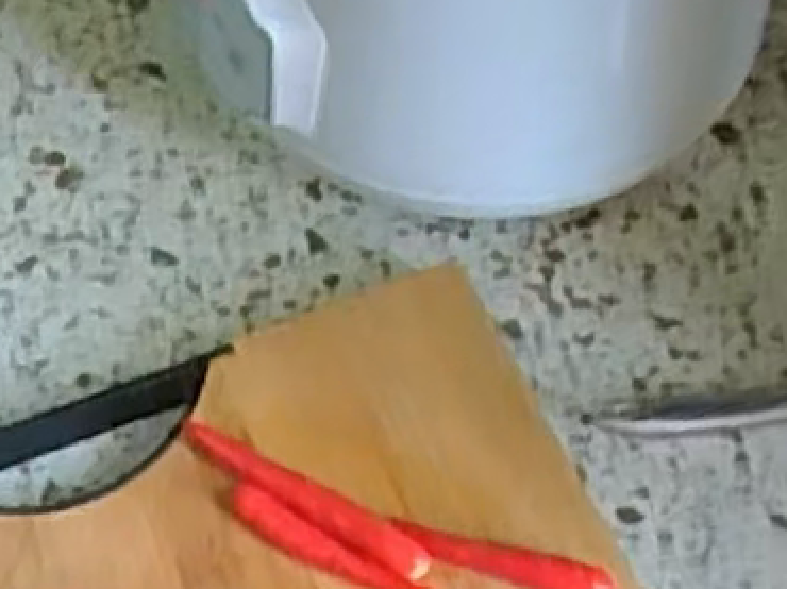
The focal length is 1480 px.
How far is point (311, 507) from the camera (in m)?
0.458
